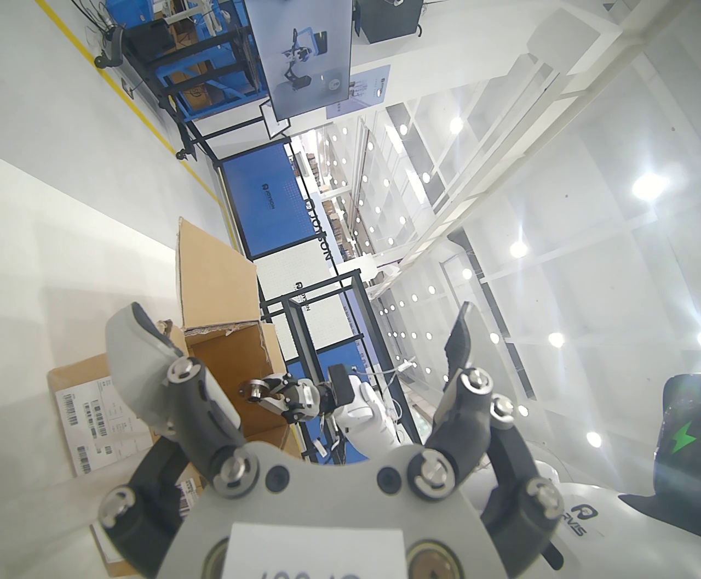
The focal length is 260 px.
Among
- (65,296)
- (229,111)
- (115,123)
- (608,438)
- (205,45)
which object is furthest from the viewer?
(608,438)

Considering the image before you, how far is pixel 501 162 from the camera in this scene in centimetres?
408.1

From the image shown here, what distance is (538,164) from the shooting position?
4.137 meters

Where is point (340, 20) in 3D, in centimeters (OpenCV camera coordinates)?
(4.4, -220.0, 197.5)

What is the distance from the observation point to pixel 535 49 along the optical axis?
3229mm

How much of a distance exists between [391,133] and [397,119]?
0.247 meters

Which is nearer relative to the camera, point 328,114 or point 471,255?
point 328,114

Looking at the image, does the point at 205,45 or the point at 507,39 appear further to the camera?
the point at 507,39

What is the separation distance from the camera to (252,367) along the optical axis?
553 millimetres

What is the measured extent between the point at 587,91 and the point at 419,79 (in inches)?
104.47

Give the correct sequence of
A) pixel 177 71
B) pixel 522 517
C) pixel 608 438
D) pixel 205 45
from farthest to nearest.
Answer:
pixel 608 438 → pixel 177 71 → pixel 205 45 → pixel 522 517

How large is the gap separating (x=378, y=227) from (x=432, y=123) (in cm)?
216.1

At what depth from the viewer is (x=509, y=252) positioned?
4.535 meters

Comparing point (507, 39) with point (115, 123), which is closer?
point (115, 123)

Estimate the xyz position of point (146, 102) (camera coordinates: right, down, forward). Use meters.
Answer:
(-1.624, -1.655, 2.123)

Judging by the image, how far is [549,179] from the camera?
13.239 feet

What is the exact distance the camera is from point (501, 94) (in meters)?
3.898

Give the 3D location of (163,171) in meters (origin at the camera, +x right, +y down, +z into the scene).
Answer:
(-1.410, -1.007, 2.093)

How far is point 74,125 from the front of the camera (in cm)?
122.2

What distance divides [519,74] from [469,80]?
85.3 centimetres

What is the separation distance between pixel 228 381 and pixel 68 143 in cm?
152.6

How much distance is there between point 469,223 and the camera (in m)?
4.966

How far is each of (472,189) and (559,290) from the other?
2.150 metres
